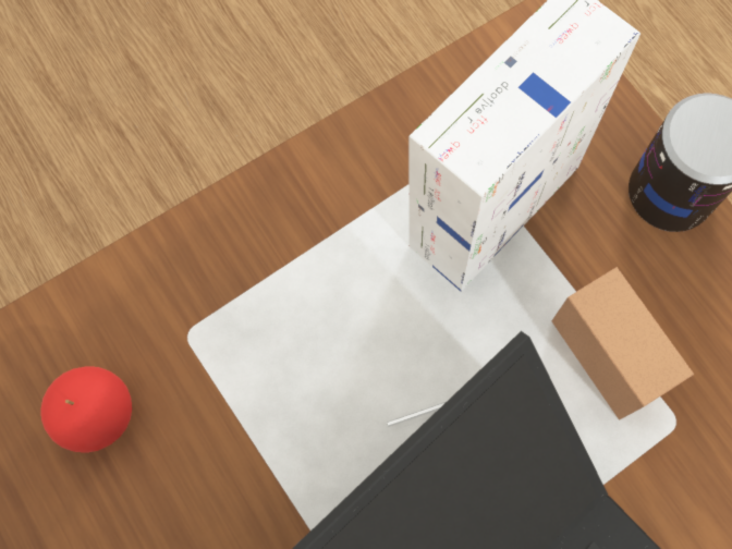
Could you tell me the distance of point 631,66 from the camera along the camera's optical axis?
1751 mm

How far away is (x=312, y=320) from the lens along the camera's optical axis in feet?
2.273

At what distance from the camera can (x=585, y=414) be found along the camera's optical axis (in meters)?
0.660

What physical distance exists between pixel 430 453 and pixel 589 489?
0.180 m

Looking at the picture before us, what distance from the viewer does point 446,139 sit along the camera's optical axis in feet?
1.668

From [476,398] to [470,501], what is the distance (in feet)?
0.268

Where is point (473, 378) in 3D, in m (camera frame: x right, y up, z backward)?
(0.063, -0.062, -0.497)

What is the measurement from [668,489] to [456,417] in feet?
0.805

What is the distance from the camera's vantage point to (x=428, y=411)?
66.3 centimetres

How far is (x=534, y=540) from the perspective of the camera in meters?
0.599

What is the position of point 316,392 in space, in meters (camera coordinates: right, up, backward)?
(-0.039, -0.094, -0.675)

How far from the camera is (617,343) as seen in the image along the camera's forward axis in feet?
1.968

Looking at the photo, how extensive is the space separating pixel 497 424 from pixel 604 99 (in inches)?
9.57

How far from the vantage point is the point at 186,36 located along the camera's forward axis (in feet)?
5.965

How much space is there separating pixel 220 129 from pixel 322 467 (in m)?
1.210

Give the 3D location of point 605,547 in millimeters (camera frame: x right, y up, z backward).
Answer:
(178, -203, -619)

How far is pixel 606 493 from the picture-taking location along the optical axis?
62.9 centimetres

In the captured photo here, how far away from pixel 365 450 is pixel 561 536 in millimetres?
161
